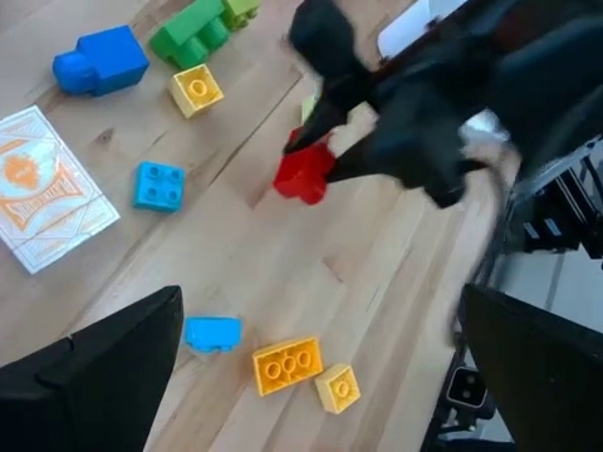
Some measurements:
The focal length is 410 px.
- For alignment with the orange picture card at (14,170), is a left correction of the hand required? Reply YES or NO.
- YES
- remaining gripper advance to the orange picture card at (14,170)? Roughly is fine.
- ~0.15 metres
